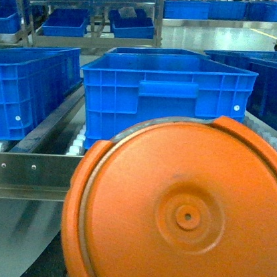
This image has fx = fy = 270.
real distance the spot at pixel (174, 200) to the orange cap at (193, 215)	0.7 centimeters.
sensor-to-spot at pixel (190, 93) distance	49.1 centimeters.
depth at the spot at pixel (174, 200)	7.8 centimeters.
